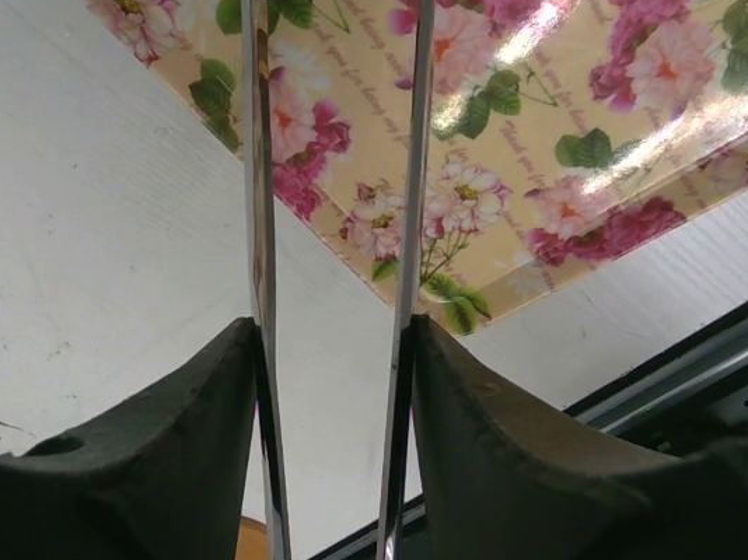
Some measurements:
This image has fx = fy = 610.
Input: Does the floral tray at column 584, row 83 appear on the right-hand side relative to the gripper?
Output: Yep
Input: Along the gripper's pointing direction, would the floral tray at column 584, row 83 lie beyond a 5 centimetres advance?
Output: Yep
